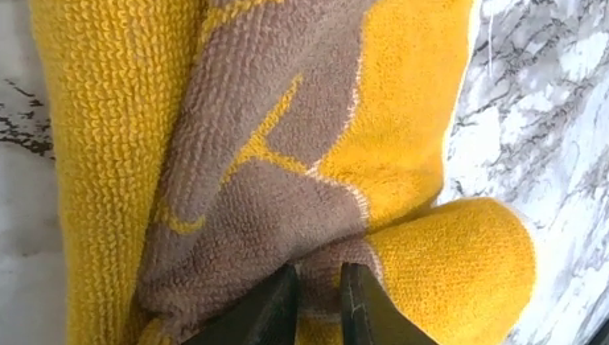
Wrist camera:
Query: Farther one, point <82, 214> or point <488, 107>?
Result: point <488, 107>
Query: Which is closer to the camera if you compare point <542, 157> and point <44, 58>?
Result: point <44, 58>
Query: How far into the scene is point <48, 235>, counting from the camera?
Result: 0.113 meters
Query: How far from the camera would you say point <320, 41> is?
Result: 0.109 meters
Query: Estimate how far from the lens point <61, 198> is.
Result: 0.101 meters
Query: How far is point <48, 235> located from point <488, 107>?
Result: 0.184 meters
